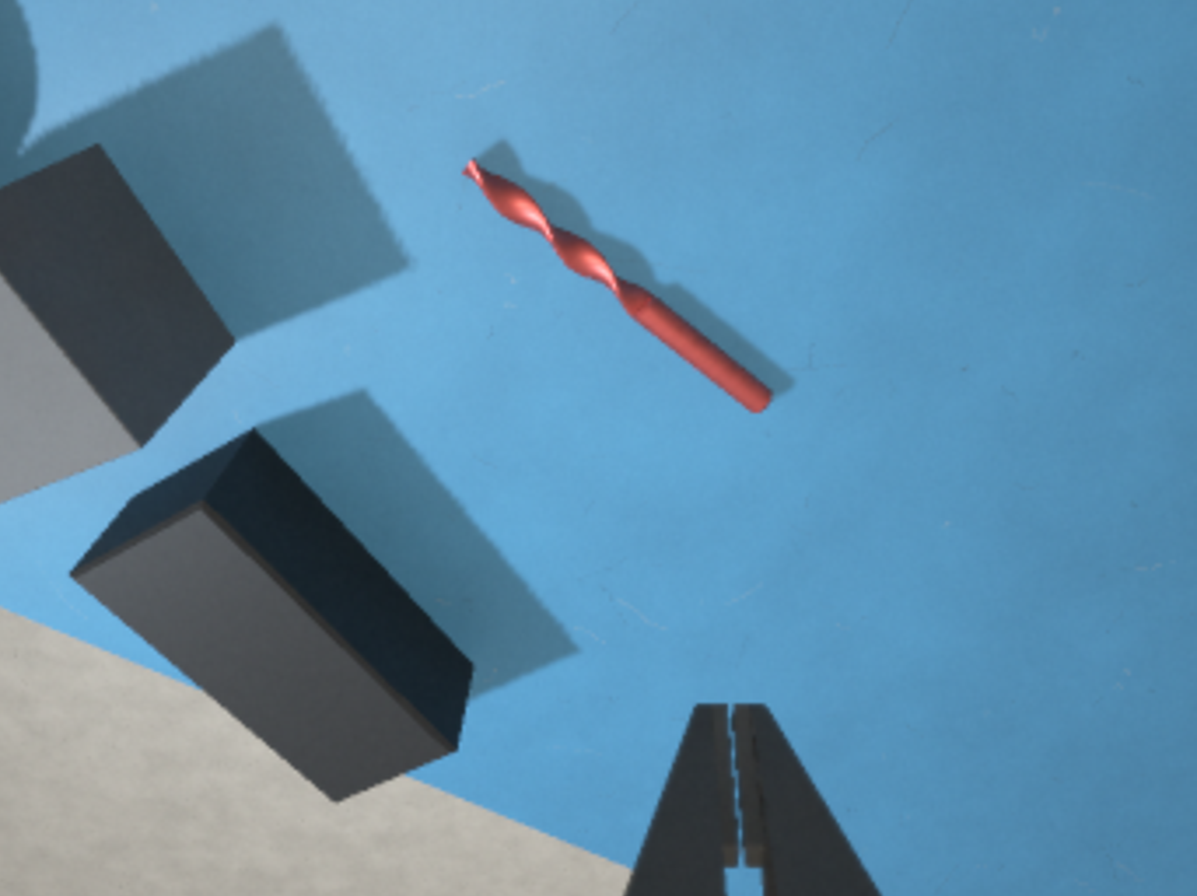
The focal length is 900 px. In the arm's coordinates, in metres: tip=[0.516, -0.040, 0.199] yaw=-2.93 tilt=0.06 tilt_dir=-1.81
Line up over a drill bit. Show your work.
Drill bit: at (628, 292)
Going straight down, the gripper lands at: (680, 334)
Gap right in the picture ≈ -0.013 m
Gap up in the picture ≈ 0.011 m
Picture right, in the arm's axes = (cos(yaw), sin(yaw)) = (cos(-2.93), sin(-2.93)) = (-0.978, -0.210)
Picture up, in the arm's axes = (-sin(yaw), cos(yaw)) = (0.210, -0.978)
Move = gap right × picture right + gap up × picture up = -0.013 × (-0.978, -0.210) + 0.011 × (0.210, -0.978) = (0.015, -0.008) m
Target = tip + move = (0.516, -0.040) + (0.015, -0.008) = (0.531, -0.048) m
Distance to move = √(0.015² + (-0.008)²) = 0.017 m
Lined up to begin with (within 0.02 m)? 0.017 < 0.02, so yes
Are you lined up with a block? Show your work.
Block: at (281, 617)
Going straight down, the gripper lands at: (680, 334)
Gap right in the picture ≈ -0.101 m
Gap up in the picture ≈ -0.063 m
Picture right, in the arm's axes = (cos(yaw), sin(yaw)) = (cos(-2.93), sin(-2.93)) = (-0.978, -0.210)
Picture up, in the arm's axes = (-sin(yaw), cos(yaw)) = (0.210, -0.978)
Move = gap right × picture right + gap up × picture up = -0.101 × (-0.978, -0.210) + (-0.063) × (0.210, -0.978) = (0.086, 0.083) m
Target = tip + move = (0.516, -0.040) + (0.086, 0.083) = (0.602, 0.043) m
Distance to move = √(0.086² + 0.083²) = 0.120 m
Lined up (within 0.02 m)? 0.120 ≥ 0.02, so no
